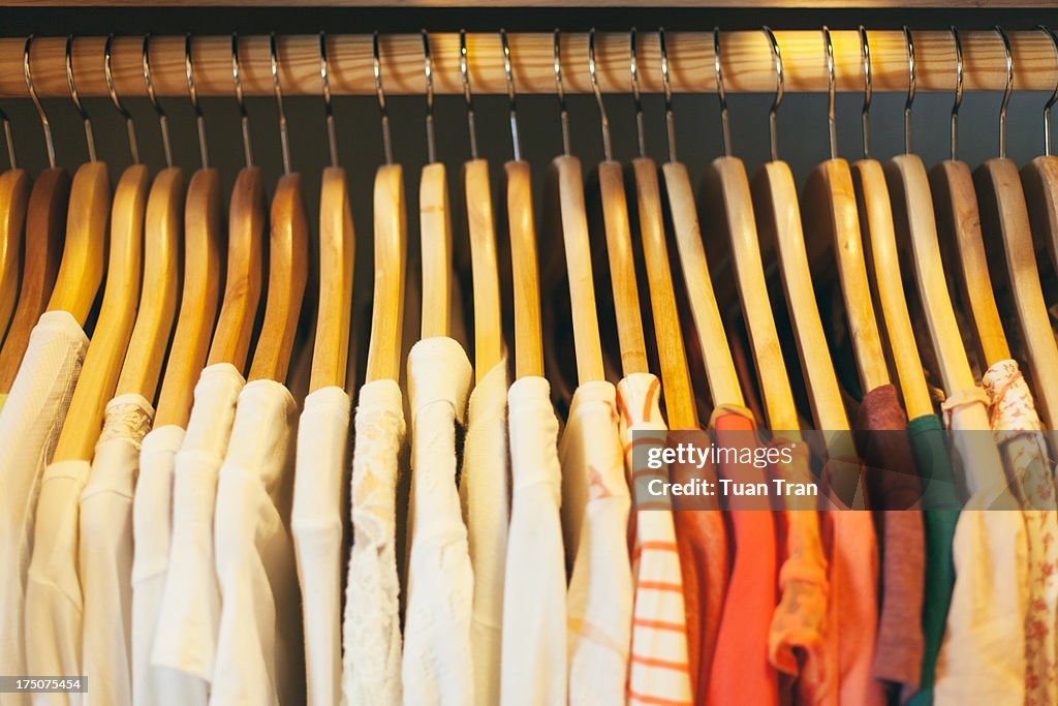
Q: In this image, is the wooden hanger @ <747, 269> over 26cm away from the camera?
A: yes
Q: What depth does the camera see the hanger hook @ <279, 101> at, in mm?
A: About 539mm from the camera.
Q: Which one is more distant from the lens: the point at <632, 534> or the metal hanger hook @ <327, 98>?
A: The metal hanger hook @ <327, 98> is further.
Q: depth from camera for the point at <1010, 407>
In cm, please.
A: I'd estimate 47.3cm.
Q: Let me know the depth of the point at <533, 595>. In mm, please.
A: 425mm.
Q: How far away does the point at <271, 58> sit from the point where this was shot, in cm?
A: That's 52.7cm.
